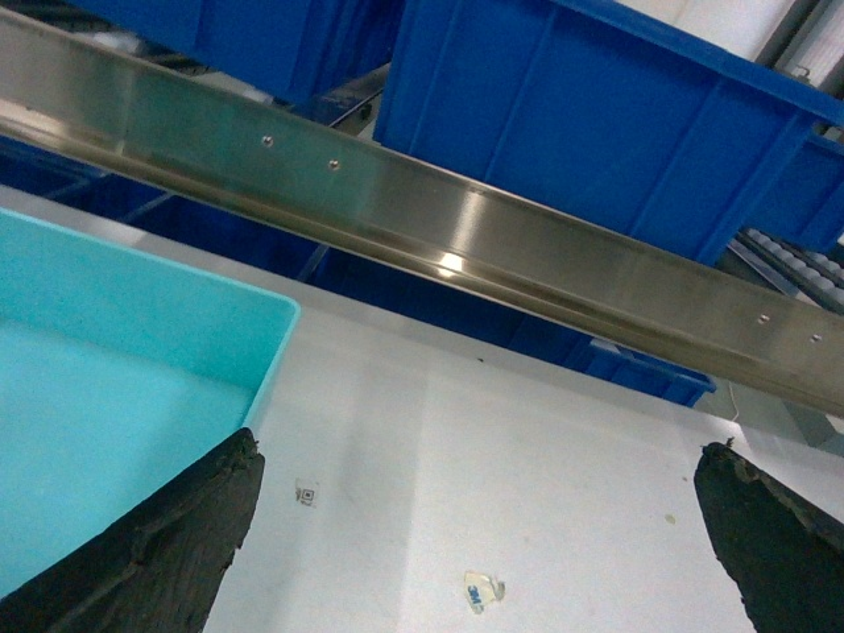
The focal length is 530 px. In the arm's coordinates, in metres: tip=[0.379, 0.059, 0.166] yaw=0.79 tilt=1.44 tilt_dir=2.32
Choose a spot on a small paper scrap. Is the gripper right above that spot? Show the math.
Small paper scrap: at (484, 590)
Going straight down, the gripper lands: below the picture
Gap right in the picture: about 0.114 m
Gap up in the picture: about 0.112 m
Picture right, in the arm's axes = (cos(yaw), sin(yaw)) = (cos(0.79), sin(0.79)) = (0.704, 0.710)
Picture up, in the arm's axes = (-sin(yaw), cos(yaw)) = (-0.710, 0.704)
Move = gap right * picture right + gap up * picture up = 0.114 * (0.704, 0.710) + 0.112 * (-0.710, 0.704) = (0.001, 0.160) m
Target = tip + move = (0.379, 0.059) + (0.001, 0.160) = (0.380, 0.219) m
Distance to move = sqrt(0.001^2 + 0.160^2) = 0.160 m
Lined up (within 0.02 m)? 0.160 >= 0.02, so no
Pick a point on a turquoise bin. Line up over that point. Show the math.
Turquoise bin: at (139, 356)
Going straight down, the gripper lands: below the picture
Gap right in the picture: about -0.171 m
Gap up in the picture: about 0.240 m
Picture right, in the arm's axes = (cos(yaw), sin(yaw)) = (cos(0.79), sin(0.79)) = (0.704, 0.710)
Picture up, in the arm's axes = (-sin(yaw), cos(yaw)) = (-0.710, 0.704)
Move = gap right * picture right + gap up * picture up = -0.171 * (0.704, 0.710) + 0.240 * (-0.710, 0.704) = (-0.291, 0.048) m
Target = tip + move = (0.379, 0.059) + (-0.291, 0.048) = (0.088, 0.107) m
Distance to move = sqrt((-0.291)^2 + 0.048^2) = 0.295 m
Lined up to begin with (within 0.02 m)? 0.295 >= 0.02, so no
